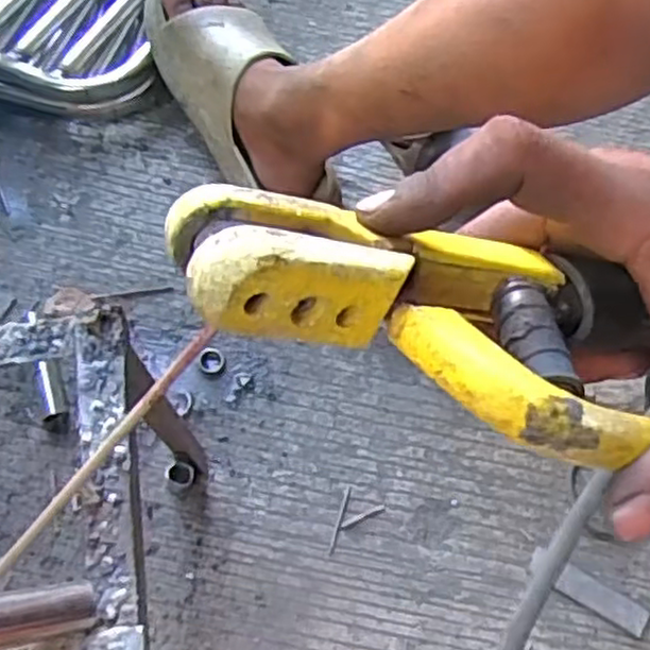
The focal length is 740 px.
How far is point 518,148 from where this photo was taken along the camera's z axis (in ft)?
0.66

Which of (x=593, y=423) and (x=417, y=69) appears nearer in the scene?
(x=593, y=423)

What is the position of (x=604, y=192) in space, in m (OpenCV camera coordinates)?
(0.081, -0.038, 0.212)

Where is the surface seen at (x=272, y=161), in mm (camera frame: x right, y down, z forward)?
(-50, -156, 702)

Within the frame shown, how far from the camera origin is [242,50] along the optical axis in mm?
695

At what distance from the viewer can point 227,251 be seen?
172 millimetres

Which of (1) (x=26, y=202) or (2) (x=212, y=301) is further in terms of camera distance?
(1) (x=26, y=202)

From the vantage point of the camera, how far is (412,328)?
199mm

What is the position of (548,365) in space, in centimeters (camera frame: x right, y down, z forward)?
(6.2, 1.1, 20.5)

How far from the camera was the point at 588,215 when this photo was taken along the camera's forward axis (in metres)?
0.21

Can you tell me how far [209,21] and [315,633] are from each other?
0.56 m

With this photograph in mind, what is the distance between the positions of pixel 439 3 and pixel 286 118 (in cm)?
19.8

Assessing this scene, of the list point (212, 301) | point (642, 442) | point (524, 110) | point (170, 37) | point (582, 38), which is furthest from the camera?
point (170, 37)

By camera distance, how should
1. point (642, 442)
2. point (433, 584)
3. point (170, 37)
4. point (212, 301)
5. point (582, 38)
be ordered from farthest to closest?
point (170, 37) → point (433, 584) → point (582, 38) → point (642, 442) → point (212, 301)

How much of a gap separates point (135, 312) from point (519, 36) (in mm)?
426

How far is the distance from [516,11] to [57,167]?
0.51m

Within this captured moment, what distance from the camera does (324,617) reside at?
1.990 feet

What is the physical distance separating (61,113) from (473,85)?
459 millimetres

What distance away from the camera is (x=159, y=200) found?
0.75 meters

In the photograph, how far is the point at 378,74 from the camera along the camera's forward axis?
1.819 ft

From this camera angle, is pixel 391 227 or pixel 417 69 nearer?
pixel 391 227

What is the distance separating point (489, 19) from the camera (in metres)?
0.46

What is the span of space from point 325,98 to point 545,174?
440mm
